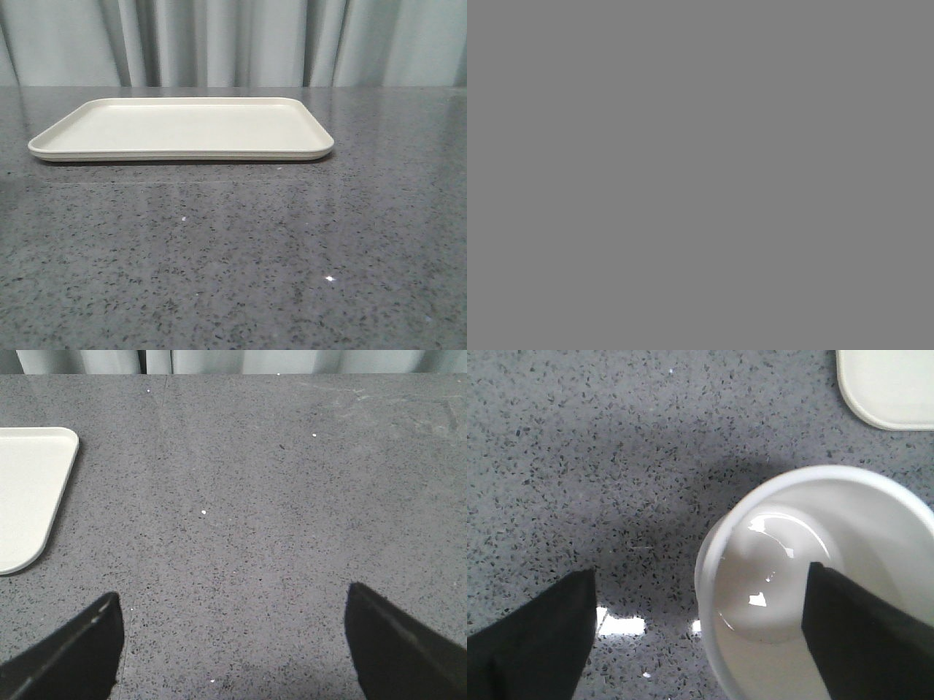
lateral correction for the plate @ [29, 489]: left
forward gap from the fingertips along the tool axis to the plate @ [29, 489]: 12.0 in
